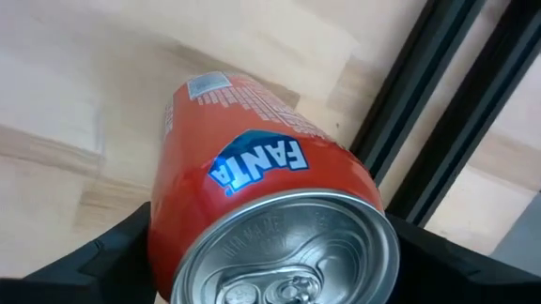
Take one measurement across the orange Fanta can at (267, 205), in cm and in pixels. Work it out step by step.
Actual size ≈ 5.7 cm
Opposite edges: (151, 205), (381, 205)
Size in the image = 381 − 151 = 230 px
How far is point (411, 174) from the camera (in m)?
0.218
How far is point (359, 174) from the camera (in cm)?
7.1
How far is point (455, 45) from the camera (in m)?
0.178
